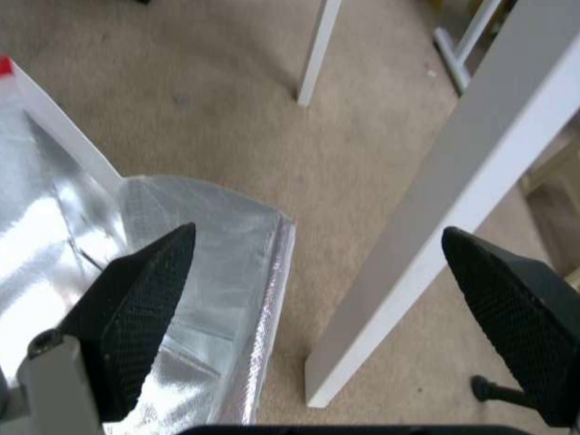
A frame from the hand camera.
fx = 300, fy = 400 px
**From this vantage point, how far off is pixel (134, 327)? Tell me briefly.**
About 0.071 metres from the camera.

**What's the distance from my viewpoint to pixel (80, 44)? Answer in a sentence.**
That's 0.592 metres.

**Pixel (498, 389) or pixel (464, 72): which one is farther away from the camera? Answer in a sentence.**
I think pixel (464, 72).

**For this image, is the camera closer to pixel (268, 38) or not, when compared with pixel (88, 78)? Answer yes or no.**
no

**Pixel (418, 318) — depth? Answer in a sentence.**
I'd estimate 0.482 metres.

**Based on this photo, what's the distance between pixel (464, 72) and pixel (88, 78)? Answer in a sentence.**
I get 1.156 metres.

